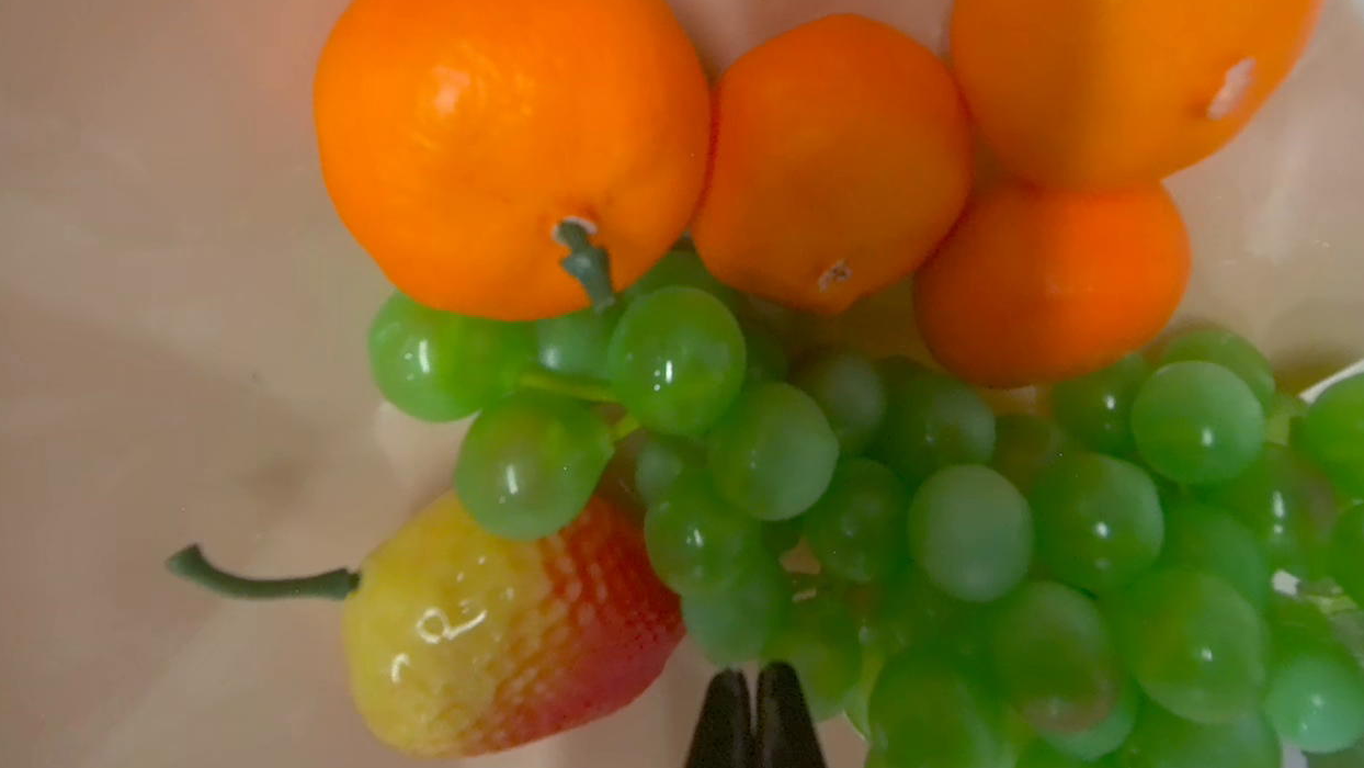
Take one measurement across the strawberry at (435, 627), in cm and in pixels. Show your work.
Actual size ~ 3.3 cm
Edges: (412, 519), (463, 757)
Apparent size = sqrt((463 - 412)**2 + (757 - 519)**2) = 243 px
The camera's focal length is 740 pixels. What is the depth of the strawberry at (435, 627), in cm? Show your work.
Depth = focal length * actual size / apparent size = 740 * 3.3 / 243 = 10.0 cm
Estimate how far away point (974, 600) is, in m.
0.108
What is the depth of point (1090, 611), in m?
0.105
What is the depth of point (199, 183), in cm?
8.4
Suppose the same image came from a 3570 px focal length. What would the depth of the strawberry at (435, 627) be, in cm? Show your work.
Depth = focal length * actual size / apparent size = 3570 * 3.3 / 243 = 48.5 cm
